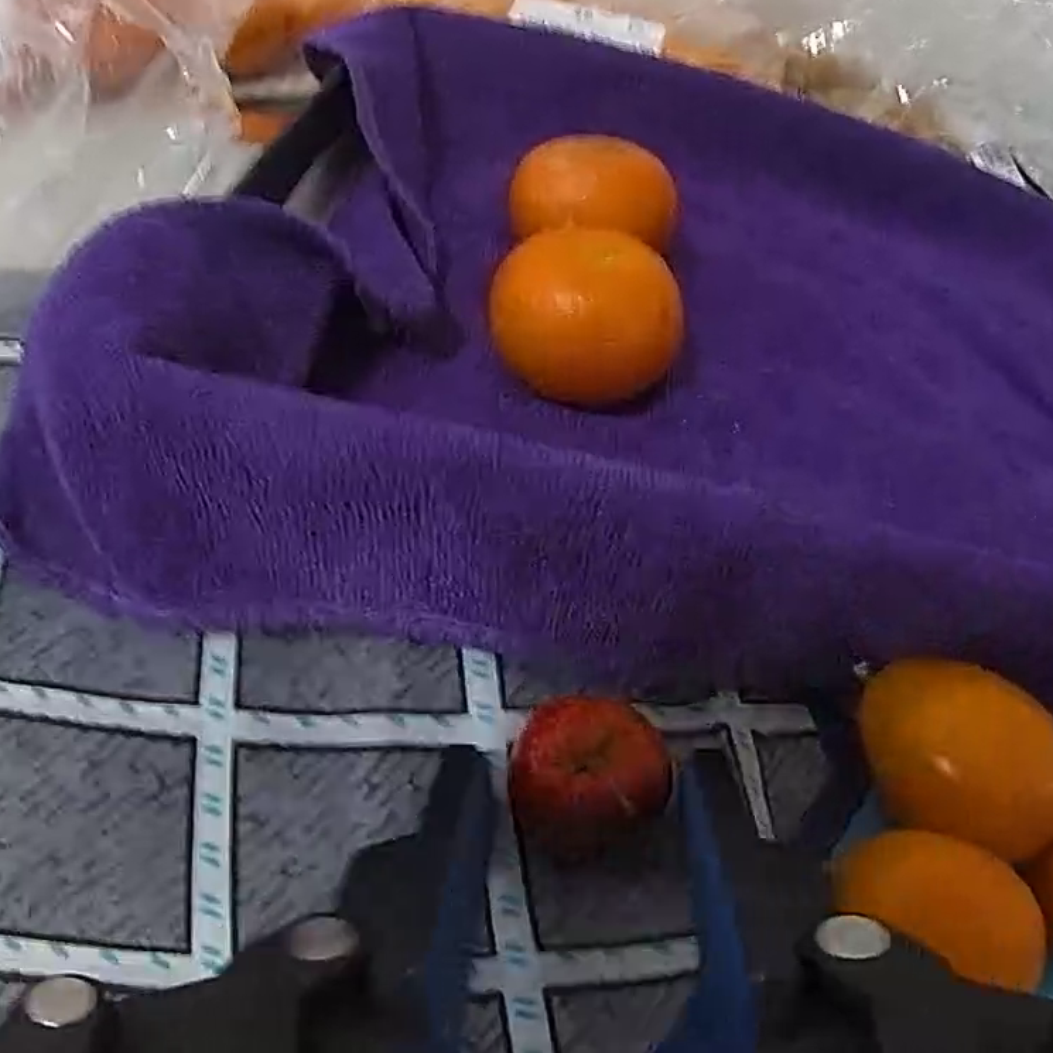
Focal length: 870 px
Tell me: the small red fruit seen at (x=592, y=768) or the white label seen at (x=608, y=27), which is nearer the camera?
the small red fruit
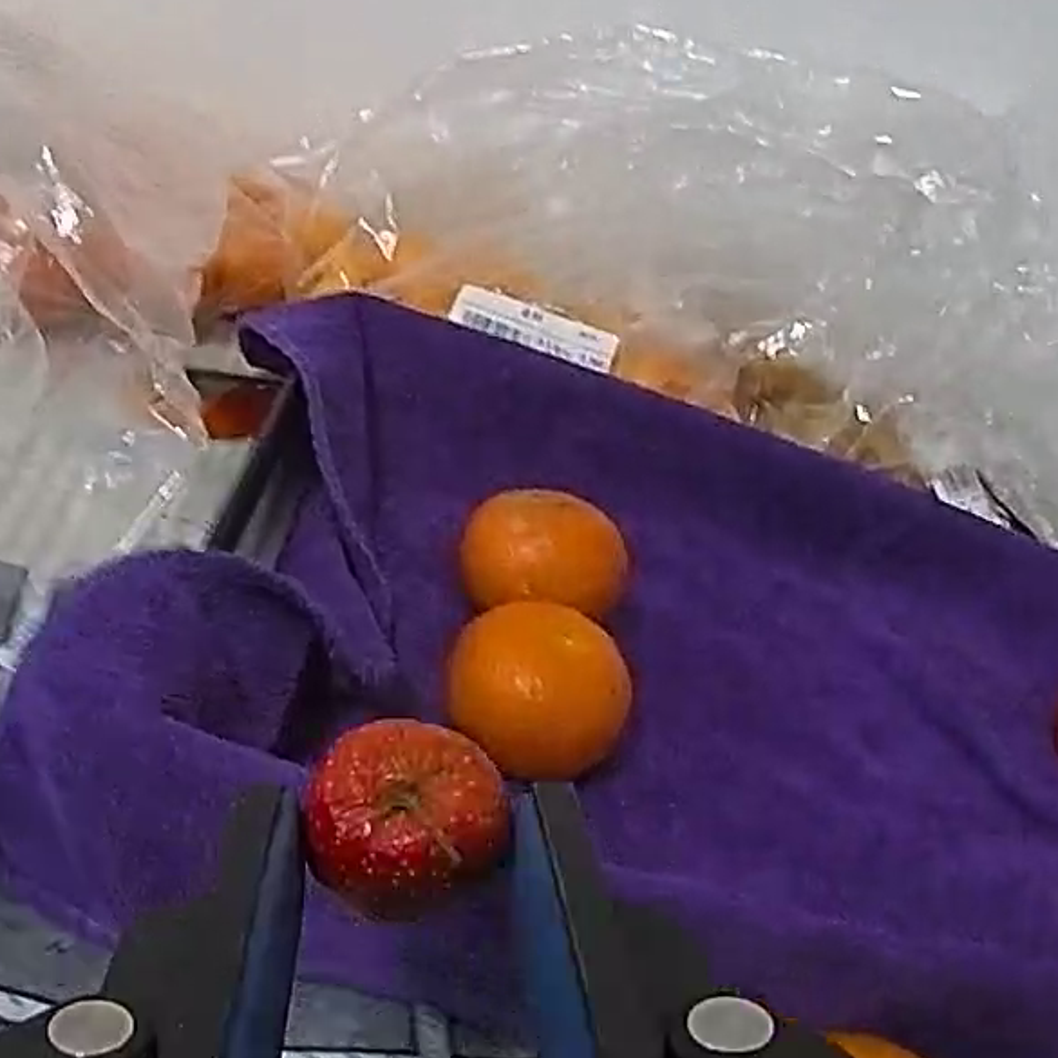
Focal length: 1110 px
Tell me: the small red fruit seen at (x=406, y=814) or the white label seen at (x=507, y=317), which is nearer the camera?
the small red fruit
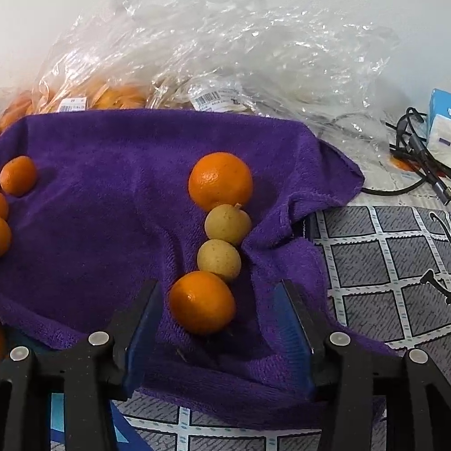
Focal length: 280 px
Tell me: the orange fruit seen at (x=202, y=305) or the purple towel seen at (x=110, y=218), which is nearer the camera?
the orange fruit
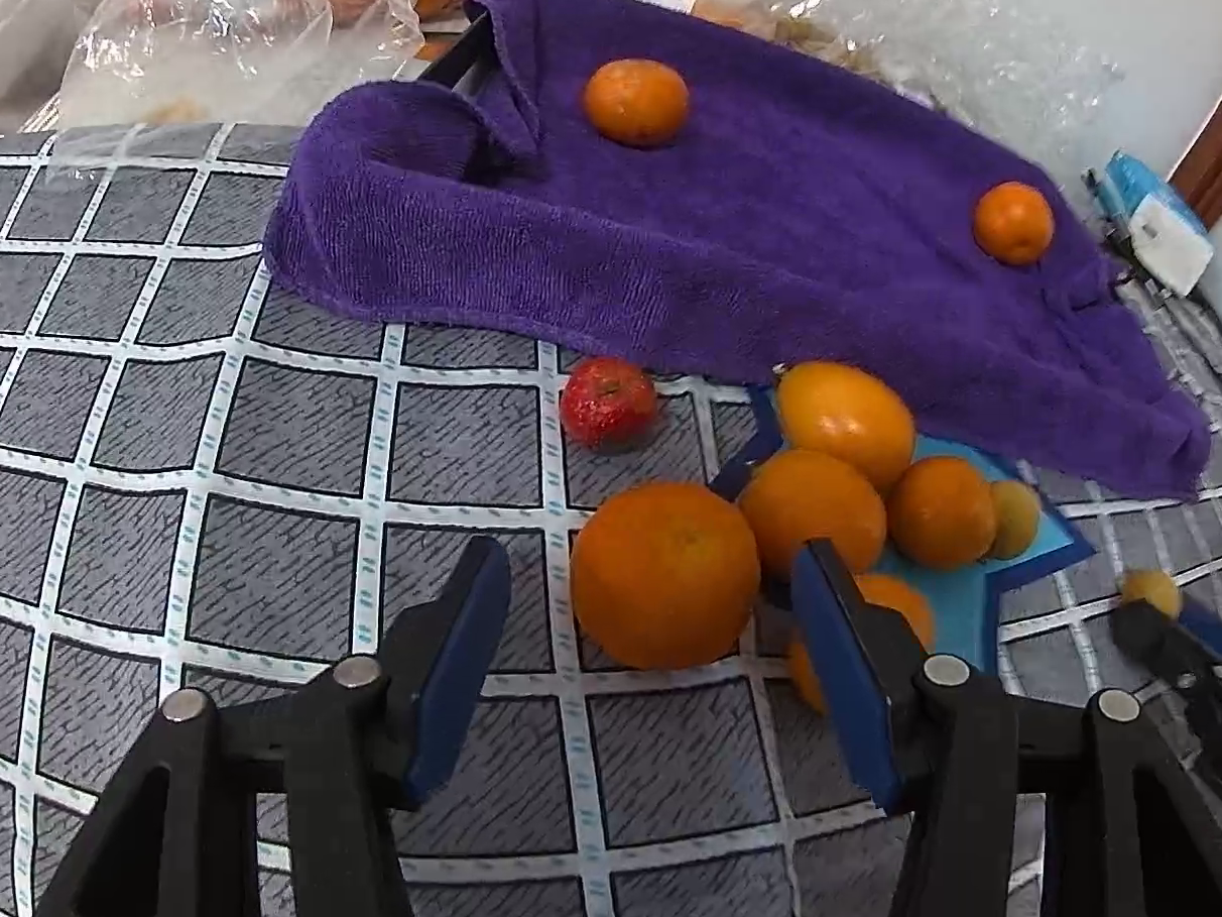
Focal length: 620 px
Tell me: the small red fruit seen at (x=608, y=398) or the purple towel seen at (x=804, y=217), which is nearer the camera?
the small red fruit
